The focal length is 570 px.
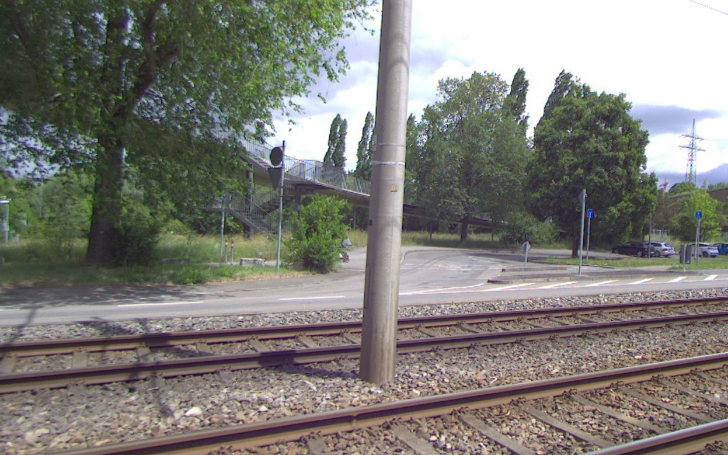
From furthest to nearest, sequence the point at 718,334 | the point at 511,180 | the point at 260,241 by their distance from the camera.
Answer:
the point at 511,180
the point at 260,241
the point at 718,334

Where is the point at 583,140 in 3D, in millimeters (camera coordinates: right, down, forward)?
(13684, -5226, 34495)

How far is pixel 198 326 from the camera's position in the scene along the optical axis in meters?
7.60

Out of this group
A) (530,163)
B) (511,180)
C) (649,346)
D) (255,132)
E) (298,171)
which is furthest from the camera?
(511,180)

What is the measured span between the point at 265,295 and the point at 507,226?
4631 cm

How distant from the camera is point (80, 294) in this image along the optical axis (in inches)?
504

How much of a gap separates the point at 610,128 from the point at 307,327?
3155 cm

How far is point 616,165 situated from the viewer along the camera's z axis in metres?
33.9

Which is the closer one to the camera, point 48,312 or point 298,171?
point 48,312

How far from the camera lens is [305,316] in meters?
8.63

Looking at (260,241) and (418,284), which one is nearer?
(418,284)

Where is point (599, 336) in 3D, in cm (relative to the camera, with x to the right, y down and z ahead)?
(327, 145, 762)

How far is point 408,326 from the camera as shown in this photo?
8.57 m

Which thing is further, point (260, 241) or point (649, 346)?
point (260, 241)

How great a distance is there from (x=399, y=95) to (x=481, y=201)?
135 feet

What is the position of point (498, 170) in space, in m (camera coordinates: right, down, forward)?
(11.02, -4.48, 46.08)

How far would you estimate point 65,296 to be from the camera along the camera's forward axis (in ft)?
40.3

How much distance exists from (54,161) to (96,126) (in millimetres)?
2384

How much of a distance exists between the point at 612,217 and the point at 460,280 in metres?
22.1

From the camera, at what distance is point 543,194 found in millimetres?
35817

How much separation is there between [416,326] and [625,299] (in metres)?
5.00

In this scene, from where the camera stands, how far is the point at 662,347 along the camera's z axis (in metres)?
6.96

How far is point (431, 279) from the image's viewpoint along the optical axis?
1725 centimetres
